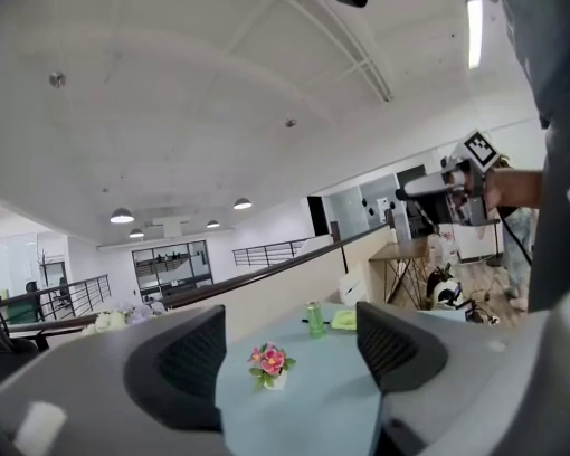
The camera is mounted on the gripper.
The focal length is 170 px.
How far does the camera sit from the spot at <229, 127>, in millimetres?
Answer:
3138 mm.
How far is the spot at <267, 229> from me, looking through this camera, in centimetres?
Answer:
557.2 cm.
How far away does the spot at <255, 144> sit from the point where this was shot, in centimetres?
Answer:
395.2 cm.
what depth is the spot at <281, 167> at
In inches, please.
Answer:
190.8 in.
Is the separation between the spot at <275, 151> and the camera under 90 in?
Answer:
Nope.
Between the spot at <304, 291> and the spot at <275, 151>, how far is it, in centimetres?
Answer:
429.1 cm.
